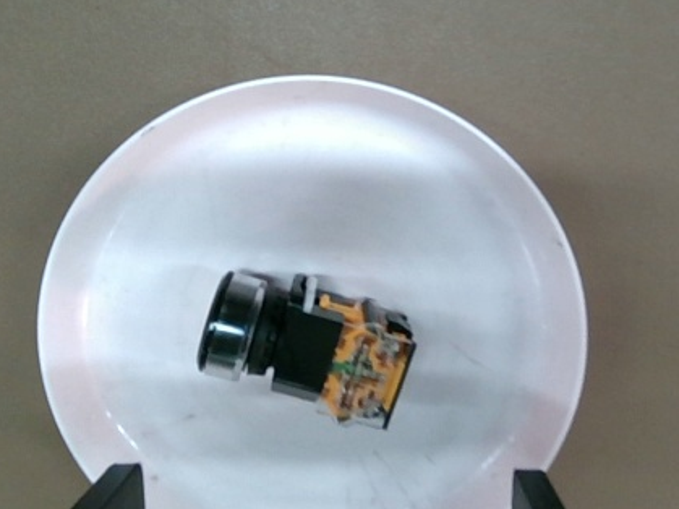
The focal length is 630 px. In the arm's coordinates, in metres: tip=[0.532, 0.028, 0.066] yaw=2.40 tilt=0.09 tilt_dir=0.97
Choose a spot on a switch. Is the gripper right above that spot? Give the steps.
Switch: at (305, 349)
Spot straight below the gripper: (339, 408)
Offset right in the picture ≈ -0.010 m
Offset up in the picture ≈ 0.022 m
Picture right, in the arm's axes = (cos(yaw), sin(yaw)) = (cos(2.40), sin(2.40)) = (-0.737, 0.675)
Picture up, in the arm's axes = (-sin(yaw), cos(yaw)) = (-0.675, -0.737)
Move = offset right × picture right + offset up × picture up = -0.010 × (-0.737, 0.675) + 0.022 × (-0.675, -0.737) = (-0.007, -0.023) m
New position = tip + move = (0.532, 0.028) + (-0.007, -0.023) = (0.525, 0.005) m
Length of the move = √((-0.007)² + (-0.023)²) = 0.024 m
Lined up (within 0.02 m)? 0.024 ≥ 0.02, so no
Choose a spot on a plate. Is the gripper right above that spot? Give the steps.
Plate: at (96, 271)
Spot straight below the gripper: (339, 408)
Offset right in the picture ≈ -0.083 m
Offset up in the picture ≈ 0.043 m
Picture right, in the arm's axes = (cos(yaw), sin(yaw)) = (cos(2.40), sin(2.40)) = (-0.737, 0.675)
Picture up, in the arm's axes = (-sin(yaw), cos(yaw)) = (-0.675, -0.737)
Move = offset right × picture right + offset up × picture up = -0.083 × (-0.737, 0.675) + 0.043 × (-0.675, -0.737) = (0.032, -0.088) m
New position = tip + move = (0.532, 0.028) + (0.032, -0.088) = (0.564, -0.060) m
Length of the move = √(0.032² + (-0.088)²) = 0.094 m
Lined up (within 0.02 m)? 0.094 ≥ 0.02, so no
